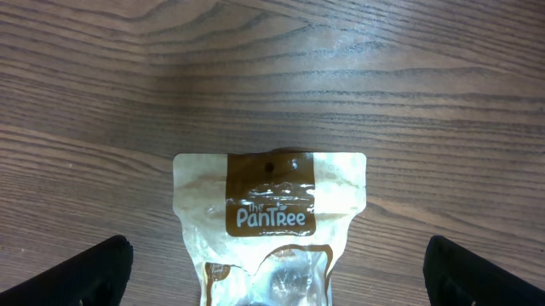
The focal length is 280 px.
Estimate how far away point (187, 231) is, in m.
0.229
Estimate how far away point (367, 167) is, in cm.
22.9
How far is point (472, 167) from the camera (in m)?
0.230
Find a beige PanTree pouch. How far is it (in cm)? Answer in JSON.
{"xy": [267, 205], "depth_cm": 21.3}
